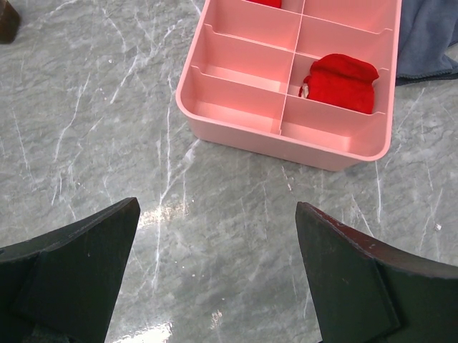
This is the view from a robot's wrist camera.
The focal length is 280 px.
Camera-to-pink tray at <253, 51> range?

351 millimetres.

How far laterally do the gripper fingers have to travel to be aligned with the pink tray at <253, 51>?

Right: 35 millimetres.

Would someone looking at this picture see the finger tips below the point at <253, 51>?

Yes.

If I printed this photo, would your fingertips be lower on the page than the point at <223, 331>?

No.

